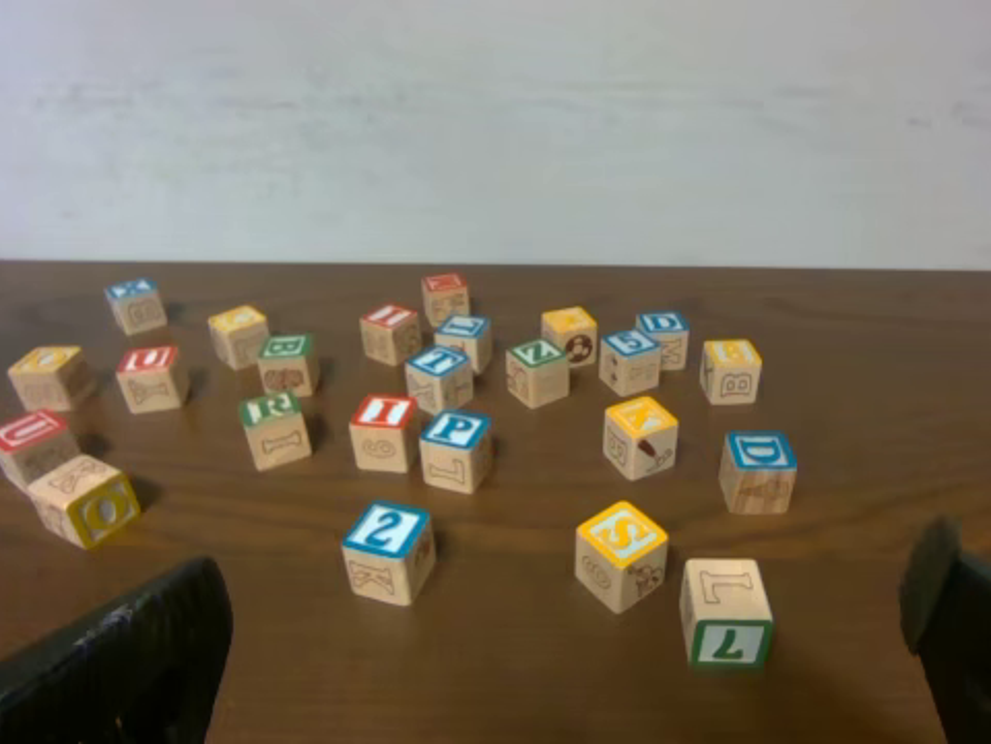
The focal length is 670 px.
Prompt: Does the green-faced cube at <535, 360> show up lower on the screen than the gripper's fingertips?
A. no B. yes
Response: A.

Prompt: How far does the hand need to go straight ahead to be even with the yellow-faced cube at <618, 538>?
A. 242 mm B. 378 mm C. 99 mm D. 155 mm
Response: D.

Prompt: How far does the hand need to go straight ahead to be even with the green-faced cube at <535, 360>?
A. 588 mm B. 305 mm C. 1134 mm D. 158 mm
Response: B.

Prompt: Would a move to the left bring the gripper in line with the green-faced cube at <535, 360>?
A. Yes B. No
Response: A.

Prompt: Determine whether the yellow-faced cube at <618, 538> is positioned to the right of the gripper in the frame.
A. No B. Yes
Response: B.

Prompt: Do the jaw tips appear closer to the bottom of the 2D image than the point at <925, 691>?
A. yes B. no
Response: B.

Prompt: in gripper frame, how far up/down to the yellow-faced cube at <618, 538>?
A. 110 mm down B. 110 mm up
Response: A.

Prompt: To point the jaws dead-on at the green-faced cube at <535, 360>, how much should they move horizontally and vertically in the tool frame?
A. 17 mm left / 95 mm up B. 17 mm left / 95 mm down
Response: B.

